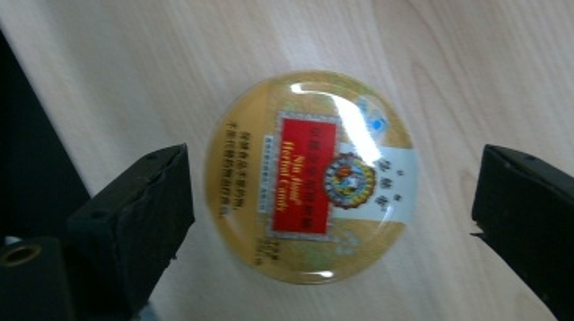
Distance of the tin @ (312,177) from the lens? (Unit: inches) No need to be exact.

~4in

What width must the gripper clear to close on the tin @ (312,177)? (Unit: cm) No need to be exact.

~7cm

